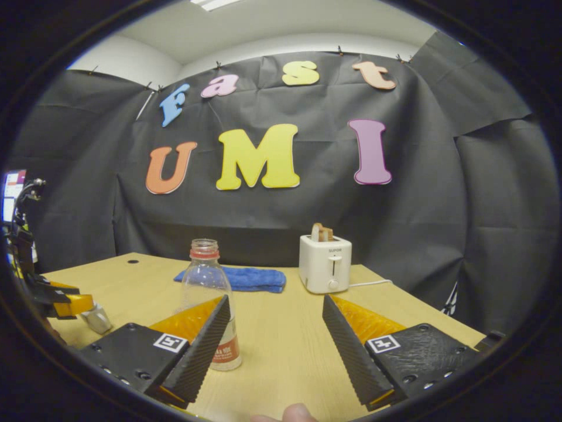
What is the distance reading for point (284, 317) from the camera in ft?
1.110

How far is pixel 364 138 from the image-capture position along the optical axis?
0.701 metres

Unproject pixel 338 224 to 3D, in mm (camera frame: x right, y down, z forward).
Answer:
(219, 56, 716)

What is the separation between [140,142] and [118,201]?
445 mm

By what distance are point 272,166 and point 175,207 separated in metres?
0.500

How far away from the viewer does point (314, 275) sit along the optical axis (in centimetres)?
45.9

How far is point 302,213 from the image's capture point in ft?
2.408

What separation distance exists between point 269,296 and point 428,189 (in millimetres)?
768

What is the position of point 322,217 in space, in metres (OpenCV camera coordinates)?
(0.160, 0.026, 0.725)

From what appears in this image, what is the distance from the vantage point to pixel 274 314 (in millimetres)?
354

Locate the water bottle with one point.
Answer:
(208, 292)

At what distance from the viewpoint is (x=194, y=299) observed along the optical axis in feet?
0.517

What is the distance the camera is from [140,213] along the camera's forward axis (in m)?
0.848

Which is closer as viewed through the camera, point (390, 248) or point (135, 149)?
point (390, 248)

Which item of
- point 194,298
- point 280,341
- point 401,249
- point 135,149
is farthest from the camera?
point 135,149

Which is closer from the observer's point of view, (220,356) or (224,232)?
(220,356)

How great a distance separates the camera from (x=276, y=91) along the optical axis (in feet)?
2.623

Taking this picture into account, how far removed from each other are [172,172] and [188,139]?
20.9 cm
